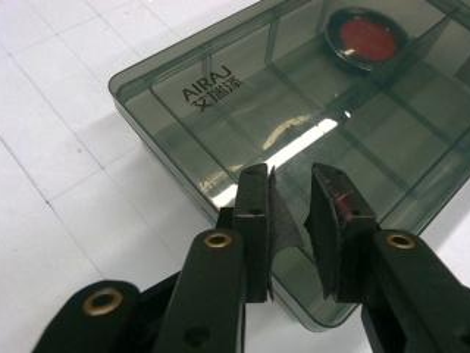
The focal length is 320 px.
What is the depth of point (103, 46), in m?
0.203
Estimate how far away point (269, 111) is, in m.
0.191
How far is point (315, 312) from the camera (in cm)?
9.3
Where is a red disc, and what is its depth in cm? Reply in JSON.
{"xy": [367, 38], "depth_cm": 21.2}
